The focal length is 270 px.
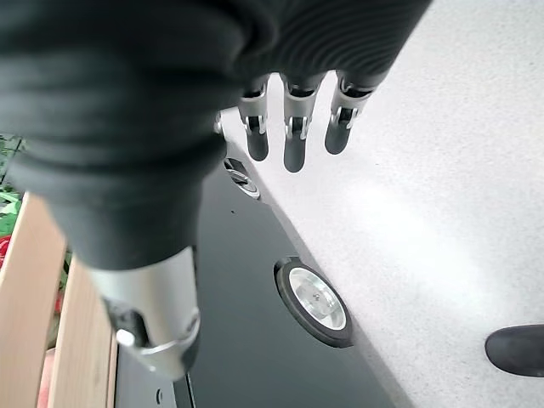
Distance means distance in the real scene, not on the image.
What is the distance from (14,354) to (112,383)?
11.3 cm

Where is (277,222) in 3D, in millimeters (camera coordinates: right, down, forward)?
(54, 18, 811)

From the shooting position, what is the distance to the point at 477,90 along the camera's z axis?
1.854 ft

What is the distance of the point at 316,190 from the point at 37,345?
697mm

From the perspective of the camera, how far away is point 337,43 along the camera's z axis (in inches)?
2.82

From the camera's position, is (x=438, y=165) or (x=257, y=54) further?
(x=438, y=165)

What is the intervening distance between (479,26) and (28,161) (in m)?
0.86

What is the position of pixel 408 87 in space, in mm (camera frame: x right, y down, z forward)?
(374, -325, 681)

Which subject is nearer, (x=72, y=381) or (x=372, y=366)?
(x=72, y=381)

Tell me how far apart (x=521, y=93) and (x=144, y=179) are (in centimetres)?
72.4

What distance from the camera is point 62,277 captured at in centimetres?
38.3

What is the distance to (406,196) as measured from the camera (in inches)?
24.09

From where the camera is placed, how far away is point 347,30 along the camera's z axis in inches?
2.71

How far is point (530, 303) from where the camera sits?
42.9 cm

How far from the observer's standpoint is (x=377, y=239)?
2.078ft

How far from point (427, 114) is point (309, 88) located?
635mm

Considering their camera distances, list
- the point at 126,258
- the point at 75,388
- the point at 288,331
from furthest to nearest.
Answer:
1. the point at 288,331
2. the point at 75,388
3. the point at 126,258

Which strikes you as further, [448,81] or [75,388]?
[448,81]

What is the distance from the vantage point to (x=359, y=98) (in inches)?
5.10

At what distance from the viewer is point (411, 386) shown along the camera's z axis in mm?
504

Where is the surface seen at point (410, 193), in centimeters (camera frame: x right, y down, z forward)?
(33.9, -5.2, 60.9)

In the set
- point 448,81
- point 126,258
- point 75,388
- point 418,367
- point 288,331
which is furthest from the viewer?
point 448,81

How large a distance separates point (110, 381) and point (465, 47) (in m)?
0.92
